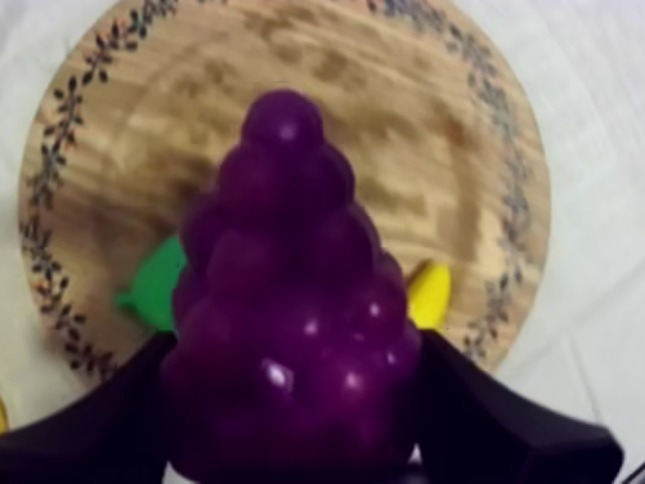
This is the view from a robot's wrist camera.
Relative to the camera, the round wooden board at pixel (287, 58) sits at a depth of twenty-eight centimetres.
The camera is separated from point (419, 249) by thirty centimetres.
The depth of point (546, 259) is thirty centimetres.
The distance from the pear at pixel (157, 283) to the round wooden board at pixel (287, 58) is fifteen centimetres.
